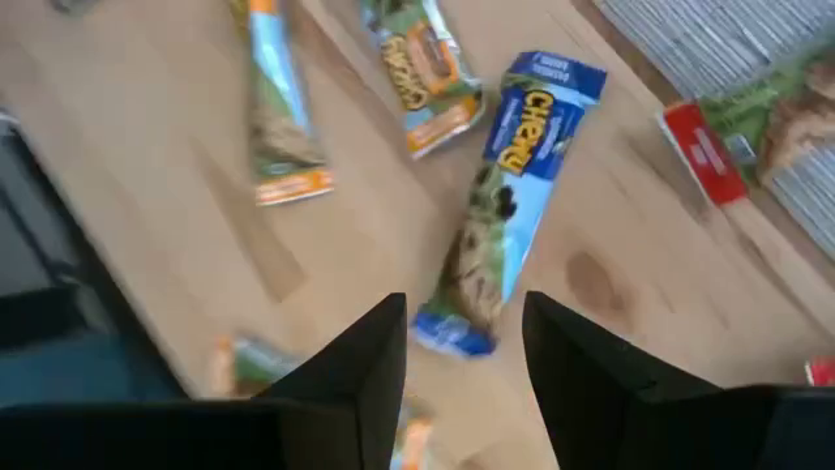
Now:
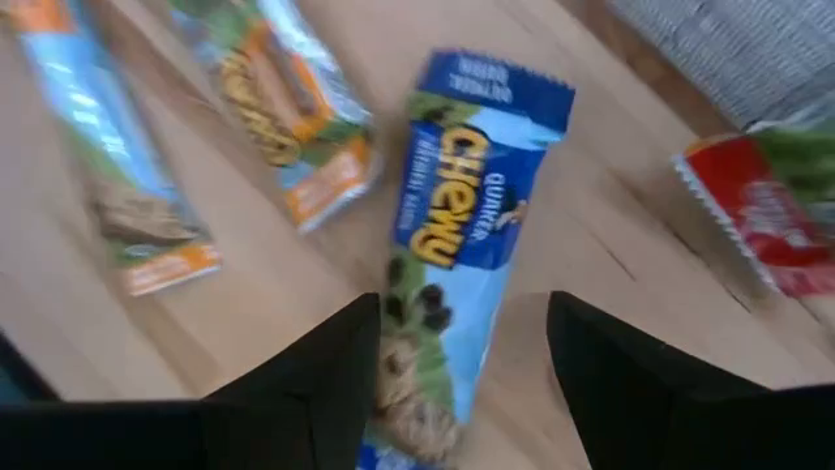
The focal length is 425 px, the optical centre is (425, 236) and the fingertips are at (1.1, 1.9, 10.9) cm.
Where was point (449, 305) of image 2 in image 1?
[515, 201]
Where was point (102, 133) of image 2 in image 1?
[278, 80]
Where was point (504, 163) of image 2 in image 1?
[563, 113]
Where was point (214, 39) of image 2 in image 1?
[390, 28]
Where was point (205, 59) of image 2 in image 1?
[380, 39]
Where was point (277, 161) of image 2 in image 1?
[413, 106]
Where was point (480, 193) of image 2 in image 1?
[546, 128]
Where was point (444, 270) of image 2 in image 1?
[516, 177]
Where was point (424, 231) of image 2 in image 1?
[508, 150]
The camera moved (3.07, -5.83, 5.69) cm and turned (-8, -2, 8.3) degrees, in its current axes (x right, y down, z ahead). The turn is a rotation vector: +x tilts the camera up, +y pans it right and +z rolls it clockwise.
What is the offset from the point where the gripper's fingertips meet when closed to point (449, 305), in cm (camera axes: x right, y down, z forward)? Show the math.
In image 1: (515, 201)
Lens distortion: small
Corrected for the turn = (515, 201) rotated by (8, 2, -8.3) degrees = (522, 126)
Disparity in y = 126 - 305 = -179 px
Pixels from centre = 126 - 236 = -110 px
Depth = (focal length * move down - pixels from centre * move ahead) / disparity = (425 * (-5.83) - (-110) * 5.69) / (-179) = (-2477.75 - (-625.9)) / (-179) = -1851.85 / (-179) = 10.3 cm
Right of the camera = (x - centre x) * depth / focal length = (449 - 425) * 10.3 / 425 = 0.6 cm
Down from the camera = (y - centre y) * depth / focal length = (305 - 236) * 10.3 / 425 = 1.7 cm
Offset = (right, down, depth) - fingertips = (0.6, 1.7, 10.3) - (1.1, 1.9, 10.9) = (-0.5, -0.2, -0.6) cm
Is that point where the fingertips would close? yes
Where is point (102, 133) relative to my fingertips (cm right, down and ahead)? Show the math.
In image 1: (278, 80)
Lens distortion: small
Corrected for the turn = (278, 80) rotated by (8, 2, -8.3) degrees = (260, 35)
Disparity in x = 260 - 102 = 158 px
Pixels from centre = 260 - 425 = -165 px
Depth = (focal length * move right - pixels from centre * move ahead) / disparity = (425 * 3.07 - (-165) * 5.69) / 158 = (1304.75 - (-938.85)) / 158 = 2243.6 / 158 = 14.2 cm
Right of the camera: about -11.0 cm
Down from the camera: about -3.5 cm
Offset = (right, down, depth) - fingertips = (-11.0, -3.5, 14.2) - (1.1, 1.9, 10.9) = (-12.1, -5.4, 3.3) cm
Is that point where the fingertips would close? no
